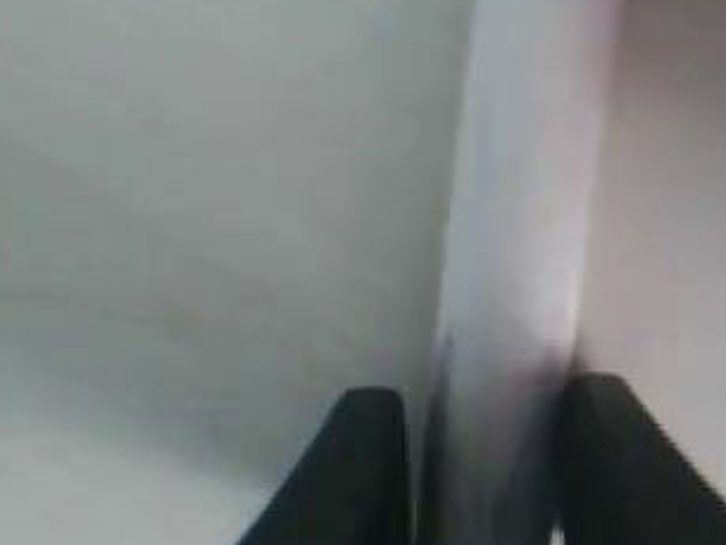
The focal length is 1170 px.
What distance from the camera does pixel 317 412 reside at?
13.3 centimetres

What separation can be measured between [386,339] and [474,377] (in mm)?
17

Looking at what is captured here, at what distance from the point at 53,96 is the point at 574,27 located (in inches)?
2.35

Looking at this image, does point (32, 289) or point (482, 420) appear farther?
point (32, 289)

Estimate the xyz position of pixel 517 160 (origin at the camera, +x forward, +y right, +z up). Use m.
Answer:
(0.110, 0.015, 0.011)

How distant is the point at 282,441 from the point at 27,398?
30 millimetres

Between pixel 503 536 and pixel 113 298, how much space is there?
0.051 meters

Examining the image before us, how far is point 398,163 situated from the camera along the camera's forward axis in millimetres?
124

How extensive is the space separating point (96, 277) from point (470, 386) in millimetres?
46

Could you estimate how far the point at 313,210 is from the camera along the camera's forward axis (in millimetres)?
127

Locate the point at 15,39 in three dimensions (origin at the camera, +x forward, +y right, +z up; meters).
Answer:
(0.132, -0.038, 0.026)

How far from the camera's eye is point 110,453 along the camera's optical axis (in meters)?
0.140

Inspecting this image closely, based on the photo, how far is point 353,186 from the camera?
0.413ft

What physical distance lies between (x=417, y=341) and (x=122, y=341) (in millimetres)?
34

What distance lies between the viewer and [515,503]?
116 millimetres

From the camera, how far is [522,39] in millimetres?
107

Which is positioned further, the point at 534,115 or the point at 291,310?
the point at 291,310

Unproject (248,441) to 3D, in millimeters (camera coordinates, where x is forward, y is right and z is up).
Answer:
(136, -13, -19)

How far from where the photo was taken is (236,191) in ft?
0.424

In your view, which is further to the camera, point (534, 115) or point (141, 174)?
point (141, 174)

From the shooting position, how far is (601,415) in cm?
10.7
